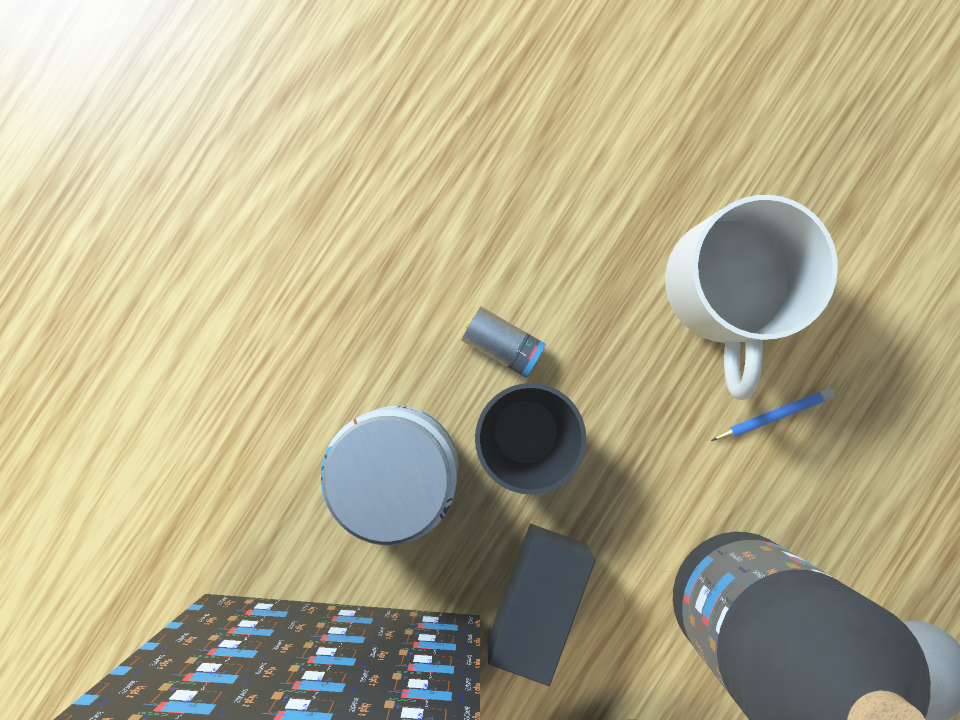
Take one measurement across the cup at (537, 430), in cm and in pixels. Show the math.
Physical size ≈ 6.7 cm
Opposite edges: (491, 477), (569, 399)
Size in pixels = √((569 − 491)² + (477 − 399)²) = 110 px
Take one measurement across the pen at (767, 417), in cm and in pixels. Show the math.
Physical size ≈ 8.6 cm
Opposite edges: (711, 440), (833, 392)
Size in pixels = √((833 − 711)² + (440 − 392)²) = 131 px
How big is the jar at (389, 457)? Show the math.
Physical size ≈ 8.2 cm
Opposite edges: (389, 406), (389, 544)
Size in pixels = 544 − 406 = 138 px
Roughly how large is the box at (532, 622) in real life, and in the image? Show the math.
Physical size ≈ 9.0 cm
Opposite edges: (514, 673), (564, 536)
Size in pixels = √((564 − 514)² + (673 − 536)²) = 146 px
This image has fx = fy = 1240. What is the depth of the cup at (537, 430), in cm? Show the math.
Distance = focal length × physical size ÷ size in pixels = 1240 × 6.7 ÷ 110 = 75.5 cm
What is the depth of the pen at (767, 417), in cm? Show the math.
Distance = focal length × physical size ÷ size in pixels = 1240 × 8.6 ÷ 131 = 81.4 cm
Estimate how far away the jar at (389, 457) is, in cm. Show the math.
Distance = focal length × physical size ÷ size in pixels = 1240 × 8.2 ÷ 138 = 73.7 cm
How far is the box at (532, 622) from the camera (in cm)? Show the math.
Distance = focal length × physical size ÷ size in pixels = 1240 × 9.0 ÷ 146 = 76.4 cm
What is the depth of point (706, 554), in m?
0.79
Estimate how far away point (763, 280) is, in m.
0.82
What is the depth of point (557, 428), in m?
0.82
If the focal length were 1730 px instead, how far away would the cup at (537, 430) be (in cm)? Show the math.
Distance = focal length × physical size ÷ size in pixels = 1730 × 6.7 ÷ 110 = 105.4 cm
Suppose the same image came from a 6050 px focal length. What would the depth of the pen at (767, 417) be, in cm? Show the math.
Distance = focal length × physical size ÷ size in pixels = 6050 × 8.6 ÷ 131 = 397.2 cm
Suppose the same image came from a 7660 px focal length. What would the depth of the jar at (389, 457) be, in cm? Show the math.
Distance = focal length × physical size ÷ size in pixels = 7660 × 8.2 ÷ 138 = 455.2 cm
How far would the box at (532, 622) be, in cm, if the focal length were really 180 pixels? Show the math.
Distance = focal length × physical size ÷ size in pixels = 180 × 9.0 ÷ 146 = 11.1 cm
